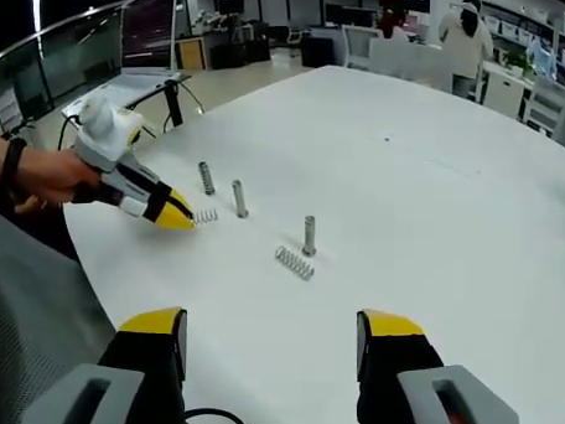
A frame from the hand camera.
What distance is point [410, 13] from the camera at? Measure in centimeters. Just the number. 218.8
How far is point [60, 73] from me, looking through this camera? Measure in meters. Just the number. 3.517
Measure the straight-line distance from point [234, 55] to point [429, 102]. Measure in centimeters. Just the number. 465.5
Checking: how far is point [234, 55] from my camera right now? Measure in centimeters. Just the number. 431.5
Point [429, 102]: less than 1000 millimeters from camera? Yes
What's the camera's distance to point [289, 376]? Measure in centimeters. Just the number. 21.5
